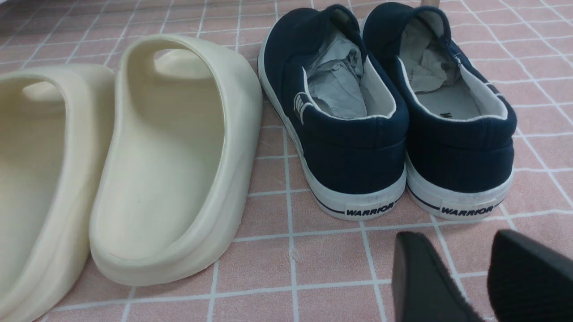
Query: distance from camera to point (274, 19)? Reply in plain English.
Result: About 52 cm.
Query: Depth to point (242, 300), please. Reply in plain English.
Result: Looks like 25 cm.
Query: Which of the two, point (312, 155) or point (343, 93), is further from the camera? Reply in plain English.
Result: Point (343, 93) lies farther out.
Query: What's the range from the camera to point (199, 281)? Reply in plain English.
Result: Estimated at 26 cm.
